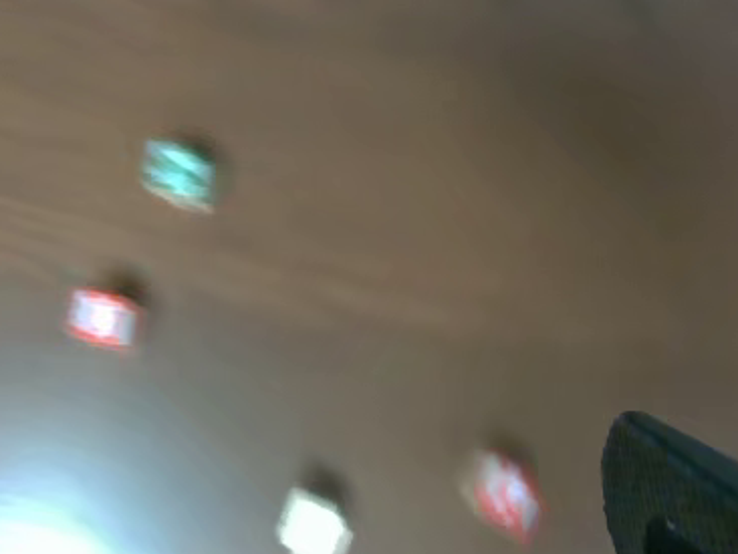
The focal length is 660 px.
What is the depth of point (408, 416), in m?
0.434
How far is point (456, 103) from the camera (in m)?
0.469
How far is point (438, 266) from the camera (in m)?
0.450
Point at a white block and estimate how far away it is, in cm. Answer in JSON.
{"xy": [313, 532], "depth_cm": 39.5}
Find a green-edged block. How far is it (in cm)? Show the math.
Pixel: (180, 172)
Edge pixels: (175, 203), (183, 143)
Apparent size = sqrt((183 - 175)**2 + (203 - 143)**2) = 61 px
Physical size ~ 4.0 cm
Distance = focal length * physical size / apparent size = 660 * 4.0 / 61 = 43.3 cm
